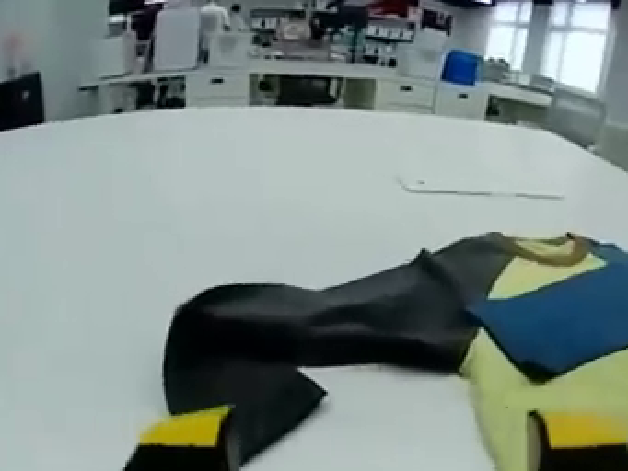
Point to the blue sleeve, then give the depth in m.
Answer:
[592, 313], 0.283 m

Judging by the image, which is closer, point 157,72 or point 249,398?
point 249,398

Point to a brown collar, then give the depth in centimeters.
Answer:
(553,247), 39.4 centimeters

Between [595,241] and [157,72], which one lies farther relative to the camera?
[157,72]

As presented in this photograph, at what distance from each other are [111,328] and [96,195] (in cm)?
31.0

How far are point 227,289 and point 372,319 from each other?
0.105 metres

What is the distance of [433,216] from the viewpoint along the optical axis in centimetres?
46.9

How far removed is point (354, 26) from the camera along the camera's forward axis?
5.431 meters

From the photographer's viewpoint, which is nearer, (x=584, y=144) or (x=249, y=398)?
(x=249, y=398)

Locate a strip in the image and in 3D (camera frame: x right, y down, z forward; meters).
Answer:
[457,190], at (0.211, -0.069, 0.547)

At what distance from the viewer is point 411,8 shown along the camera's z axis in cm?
564.1

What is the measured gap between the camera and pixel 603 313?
0.283 meters

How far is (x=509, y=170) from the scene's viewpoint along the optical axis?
0.667 m

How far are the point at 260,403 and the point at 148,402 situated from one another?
7.4 centimetres

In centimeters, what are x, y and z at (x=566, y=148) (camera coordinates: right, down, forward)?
(72.6, -27.2, 95.0)

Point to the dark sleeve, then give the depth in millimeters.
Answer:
(306, 344), 251 millimeters

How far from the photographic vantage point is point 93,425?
7.60 inches

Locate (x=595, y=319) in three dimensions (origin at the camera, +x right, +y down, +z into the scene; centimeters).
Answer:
(24.9, 7.4, 27.6)

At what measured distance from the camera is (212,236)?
40.5 cm

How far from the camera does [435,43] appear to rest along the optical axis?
89.64 inches

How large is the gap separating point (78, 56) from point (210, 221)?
108.46 inches

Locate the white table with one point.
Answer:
(28,243)
